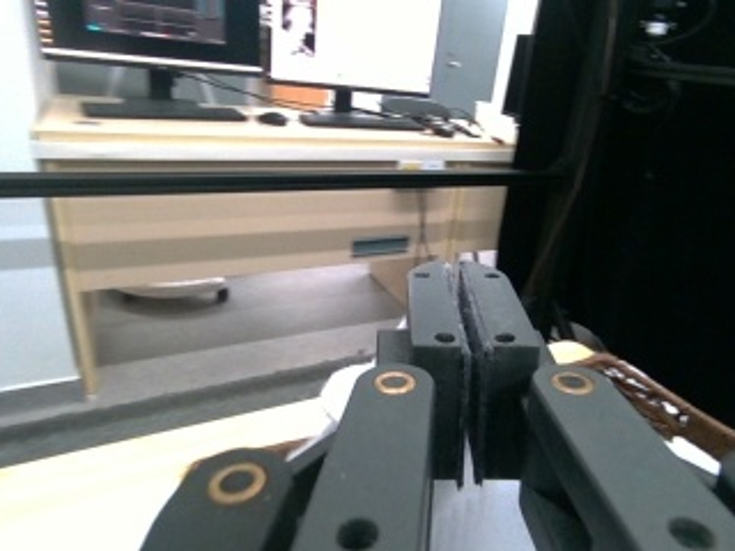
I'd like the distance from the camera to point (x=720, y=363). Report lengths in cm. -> 127.5 centimeters
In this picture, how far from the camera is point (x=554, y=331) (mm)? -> 1638 millimeters
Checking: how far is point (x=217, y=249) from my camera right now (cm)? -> 148.8 centimeters
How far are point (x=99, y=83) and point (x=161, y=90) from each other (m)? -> 0.216 meters
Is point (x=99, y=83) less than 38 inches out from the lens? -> No
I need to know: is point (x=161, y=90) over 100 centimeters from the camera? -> Yes
